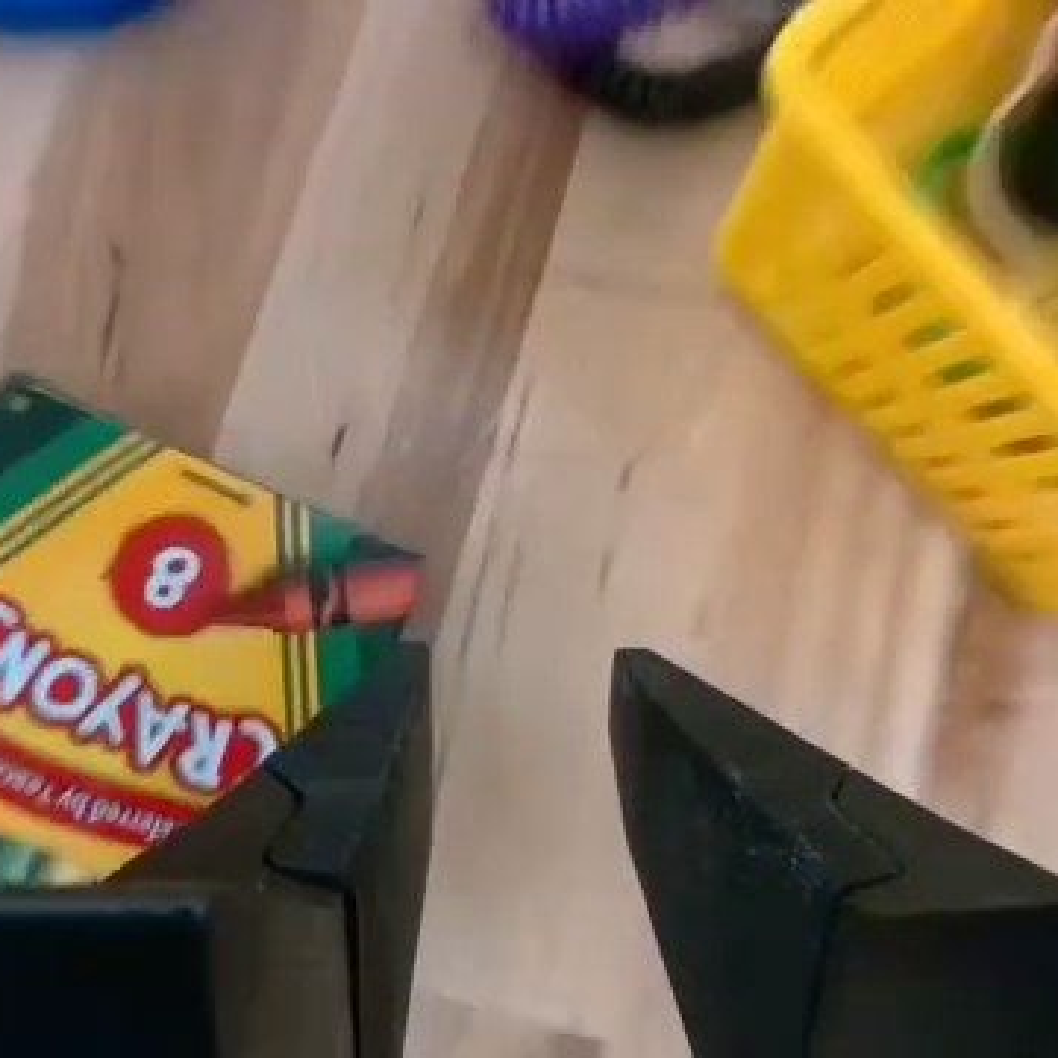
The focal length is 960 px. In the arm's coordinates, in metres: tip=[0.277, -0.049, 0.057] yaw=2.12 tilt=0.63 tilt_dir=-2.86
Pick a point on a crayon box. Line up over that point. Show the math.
Crayon box: at (107, 677)
Where the gripper would land: (443, 728)
Offset right in the picture ≈ -0.051 m
Offset up in the picture ≈ 0.007 m
Picture right, in the arm's axes = (cos(yaw), sin(yaw)) = (cos(2.12), sin(2.12)) = (-0.522, 0.853)
Picture up, in the arm's axes = (-sin(yaw), cos(yaw)) = (-0.853, -0.522)
Move = offset right * picture right + offset up * picture up = -0.051 * (-0.522, 0.853) + 0.007 * (-0.853, -0.522) = (0.021, -0.047) m
Target = tip + move = (0.277, -0.049) + (0.021, -0.047) = (0.298, -0.096) m
Distance to move = sqrt(0.021^2 + (-0.047)^2) = 0.051 m
Lined up before moving (within 0.02 m)? 0.051 >= 0.02, so no
